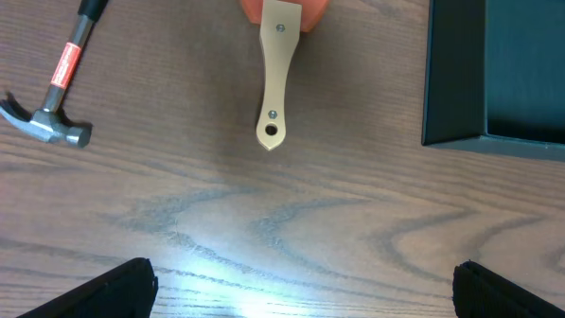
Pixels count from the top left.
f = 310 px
(1) Would panning the wrist camera slightly left bring the hammer seen at (43,125) nearer the image centre?
Solution: Yes.
(2) Which of the hammer seen at (43,125) or the wooden handle seen at (280,22) would a right-to-left scan of the image pass over second?
Solution: The hammer.
